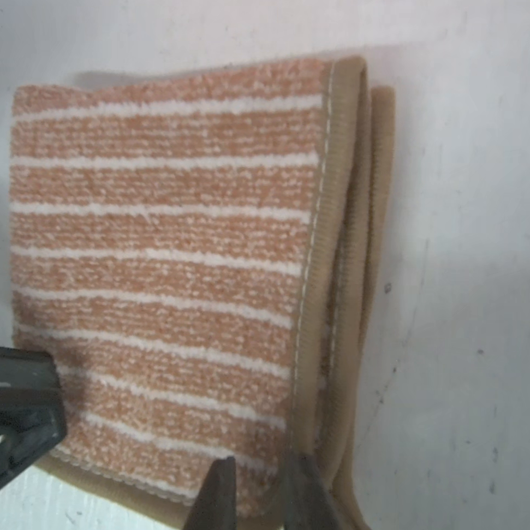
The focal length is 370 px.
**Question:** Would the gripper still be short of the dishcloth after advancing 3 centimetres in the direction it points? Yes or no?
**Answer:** yes

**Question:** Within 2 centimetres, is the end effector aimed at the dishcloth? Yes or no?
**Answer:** no

